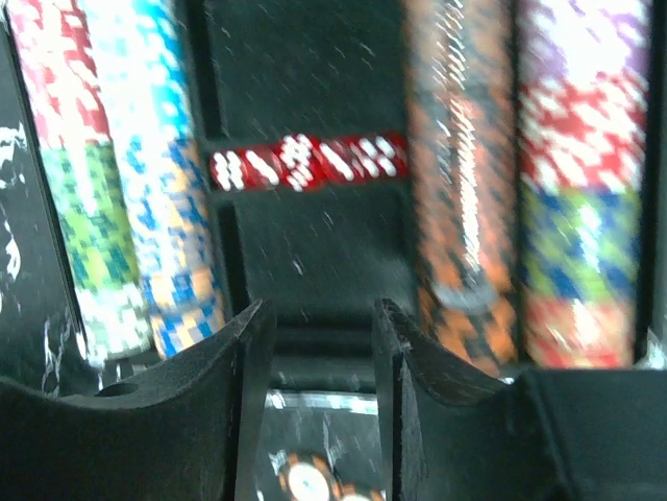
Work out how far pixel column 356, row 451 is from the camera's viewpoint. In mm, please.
Roughly 267mm
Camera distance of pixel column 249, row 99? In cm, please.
Roughly 22.8cm
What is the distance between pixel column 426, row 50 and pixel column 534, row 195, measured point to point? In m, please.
Roughly 0.068m
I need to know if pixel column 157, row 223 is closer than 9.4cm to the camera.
No
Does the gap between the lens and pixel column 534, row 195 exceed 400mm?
No
